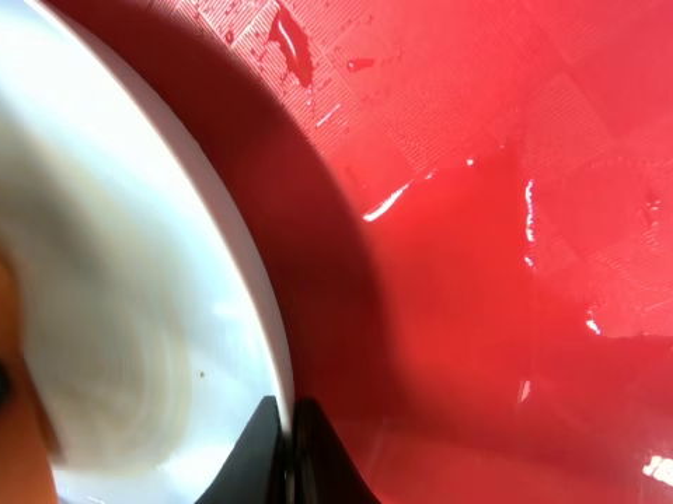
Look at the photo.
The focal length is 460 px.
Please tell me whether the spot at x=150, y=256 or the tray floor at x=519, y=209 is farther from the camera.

The spot at x=150, y=256, I'd say.

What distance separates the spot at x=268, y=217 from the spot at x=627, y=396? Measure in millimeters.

Roughly 70 mm.

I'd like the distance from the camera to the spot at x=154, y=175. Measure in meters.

The depth is 0.091 m.

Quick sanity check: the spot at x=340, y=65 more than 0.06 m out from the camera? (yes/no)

Yes

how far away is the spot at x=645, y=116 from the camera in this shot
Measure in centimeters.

The spot at x=645, y=116 sits about 6.7 cm away.

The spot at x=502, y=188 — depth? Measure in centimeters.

Approximately 7.6 cm.

